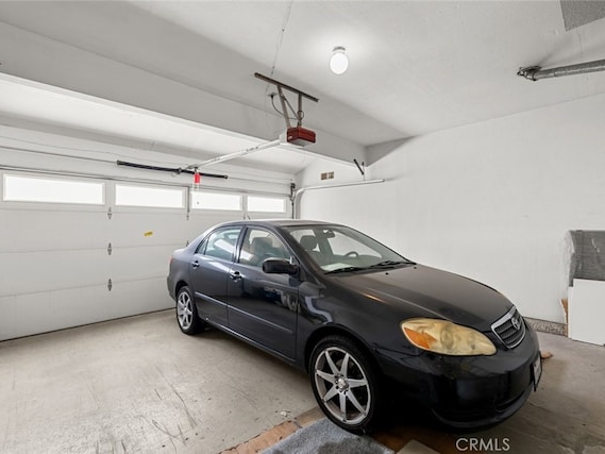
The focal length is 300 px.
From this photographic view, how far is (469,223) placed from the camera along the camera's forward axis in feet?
13.6

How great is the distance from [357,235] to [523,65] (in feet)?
7.01

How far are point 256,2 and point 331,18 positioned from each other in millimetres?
517

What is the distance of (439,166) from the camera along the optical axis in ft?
14.6

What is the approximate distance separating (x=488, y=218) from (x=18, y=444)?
4.90 meters

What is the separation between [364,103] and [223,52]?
1.71 metres

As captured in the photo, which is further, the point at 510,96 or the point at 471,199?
the point at 471,199

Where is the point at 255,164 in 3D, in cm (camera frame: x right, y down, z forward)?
(-87, -119, 575)

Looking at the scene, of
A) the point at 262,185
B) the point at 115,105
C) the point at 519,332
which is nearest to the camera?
the point at 519,332

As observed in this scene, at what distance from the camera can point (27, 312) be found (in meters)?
3.69

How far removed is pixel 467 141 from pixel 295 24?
309 cm

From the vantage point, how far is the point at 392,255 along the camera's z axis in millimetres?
2719

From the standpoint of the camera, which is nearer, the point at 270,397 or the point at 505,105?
the point at 270,397

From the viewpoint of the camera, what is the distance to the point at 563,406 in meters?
1.98

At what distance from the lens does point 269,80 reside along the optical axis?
2.85 metres

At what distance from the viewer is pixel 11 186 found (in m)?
3.62

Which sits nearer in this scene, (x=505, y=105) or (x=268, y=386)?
(x=268, y=386)

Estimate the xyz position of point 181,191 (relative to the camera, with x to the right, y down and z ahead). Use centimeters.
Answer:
(-196, -57, 501)

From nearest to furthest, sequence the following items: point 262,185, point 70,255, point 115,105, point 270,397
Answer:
point 270,397, point 115,105, point 70,255, point 262,185

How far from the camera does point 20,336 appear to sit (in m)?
3.66

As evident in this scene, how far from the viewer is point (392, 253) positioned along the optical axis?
9.12 ft

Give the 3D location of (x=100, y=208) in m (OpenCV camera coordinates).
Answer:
(-2.71, -0.24, 4.20)

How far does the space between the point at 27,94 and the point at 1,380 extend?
2.66 m
